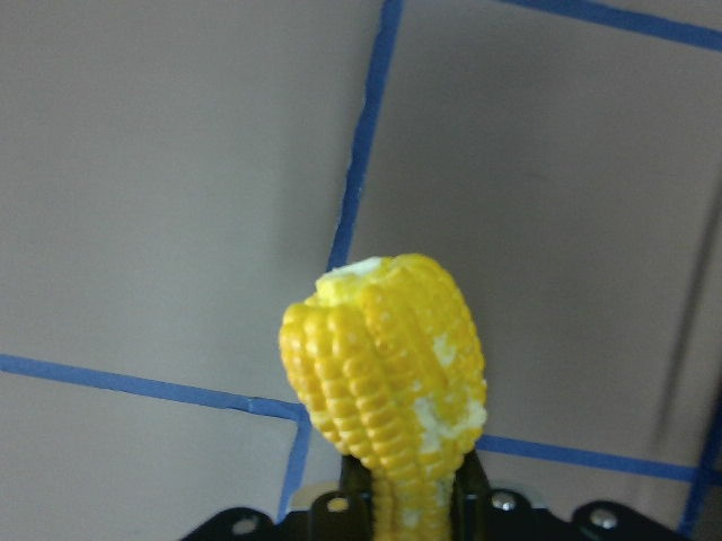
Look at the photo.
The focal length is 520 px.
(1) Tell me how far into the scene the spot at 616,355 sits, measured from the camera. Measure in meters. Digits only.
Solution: 0.311
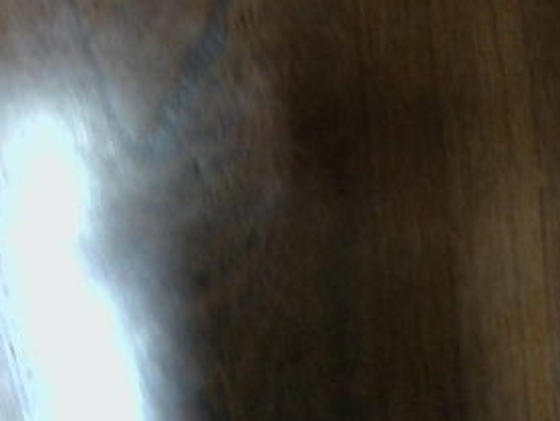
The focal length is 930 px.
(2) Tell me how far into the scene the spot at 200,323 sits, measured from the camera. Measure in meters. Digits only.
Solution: 0.307
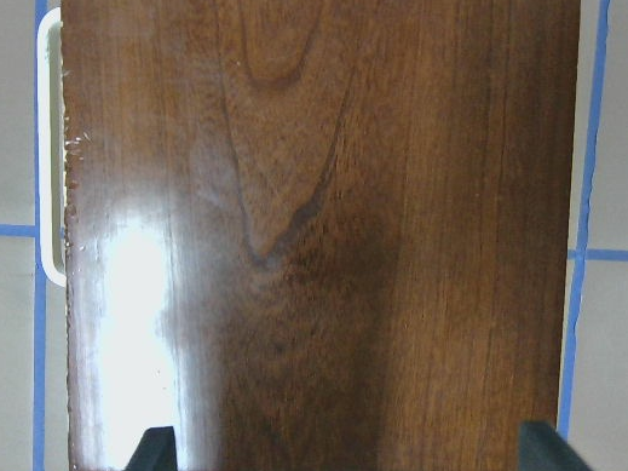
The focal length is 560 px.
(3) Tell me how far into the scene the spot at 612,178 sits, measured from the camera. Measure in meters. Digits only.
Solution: 0.516
